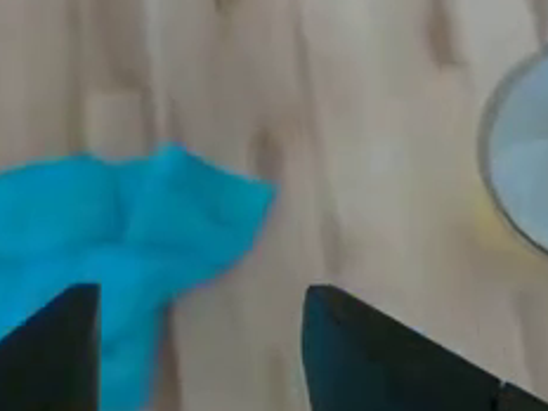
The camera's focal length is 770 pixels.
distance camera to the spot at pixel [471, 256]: 17.4 in.
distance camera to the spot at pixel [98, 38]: 19.0 in.
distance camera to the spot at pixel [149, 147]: 18.4 in.
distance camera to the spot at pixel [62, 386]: 2.9 in.
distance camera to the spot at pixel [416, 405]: 3.0 in.
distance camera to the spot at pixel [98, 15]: 19.2 in.
